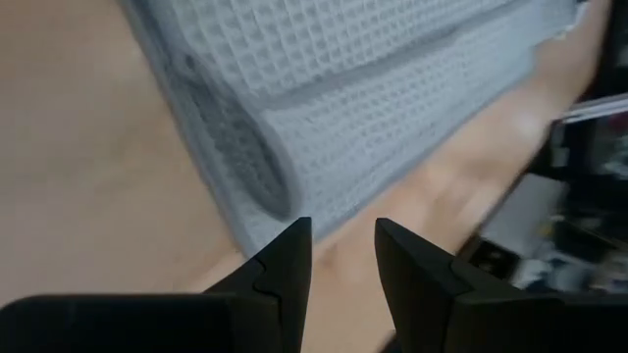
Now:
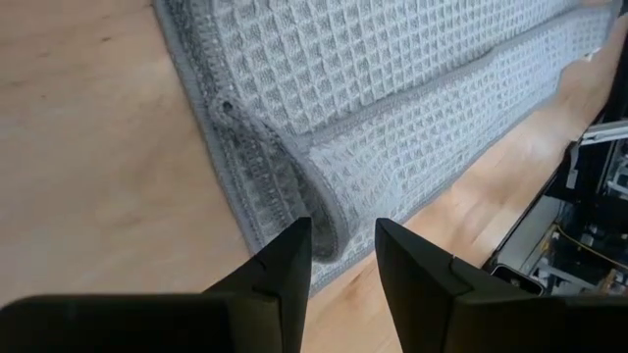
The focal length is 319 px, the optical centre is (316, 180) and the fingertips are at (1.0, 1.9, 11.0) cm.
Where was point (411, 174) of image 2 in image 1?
[379, 144]
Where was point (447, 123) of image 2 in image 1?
[413, 98]
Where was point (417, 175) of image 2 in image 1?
[386, 146]
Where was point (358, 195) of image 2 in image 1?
[322, 160]
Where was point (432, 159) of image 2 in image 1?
[400, 131]
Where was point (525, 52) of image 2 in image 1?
[491, 31]
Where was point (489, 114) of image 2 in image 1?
[457, 90]
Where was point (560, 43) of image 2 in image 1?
[529, 21]
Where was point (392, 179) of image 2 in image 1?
[357, 152]
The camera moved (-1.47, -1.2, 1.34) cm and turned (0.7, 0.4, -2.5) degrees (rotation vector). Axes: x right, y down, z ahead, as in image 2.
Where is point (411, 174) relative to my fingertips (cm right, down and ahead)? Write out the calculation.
Match in image 1: (379, 144)
Lens distortion: small
Corrected for the turn = (379, 144) rotated by (-0.7, -0.4, 2.5) degrees = (378, 151)
Parallax in x = 378 - 411 = -33 px
Pixels from centre = 378 - 316 = 62 px
Depth = (focal length × move right - pixels from centre × move ahead) / parallax = (319 × (-1.47) - 62 × 1.34) / (-33) = (-468.93 - 83.08) / (-33) = -552.01 / (-33) = 16.7 cm
Right of the camera = (x - centre x) × depth / focal length = (411 - 316) × 16.7 / 319 = 5.0 cm
Down from the camera = (y - centre y) × depth / focal length = (174 - 180) × 16.7 / 319 = -0.3 cm
From the fingertips = (right, down, depth) - fingertips = (5.0, -0.3, 16.7) - (1.0, 1.9, 11.0) = (4.0, -2.2, 5.7) cm
Between the fingers? no
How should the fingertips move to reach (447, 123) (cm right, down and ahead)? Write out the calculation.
Match in image 1: (413, 98)
Lens distortion: small
Corrected for the turn = (413, 98) rotated by (-0.7, -0.4, 2.5) degrees = (414, 107)
Parallax in x = 414 - 447 = -33 px
Pixels from centre = 414 - 316 = 98 px
Depth = (focal length × move right - pixels from centre × move ahead) / parallax = (319 × (-1.47) - 98 × 1.34) / (-33) = (-468.93 - 131.32) / (-33) = -600.25 / (-33) = 18.2 cm
Right of the camera = (x - centre x) × depth / focal length = (447 - 316) × 18.2 / 319 = 7.5 cm
Down from the camera = (y - centre y) × depth / focal length = (123 - 180) × 18.2 / 319 = -3.3 cm
From the fingertips = (right, down, depth) - fingertips = (7.5, -3.3, 18.2) - (1.0, 1.9, 11.0) = (6.5, -5.2, 7.2) cm
Between the fingers? no
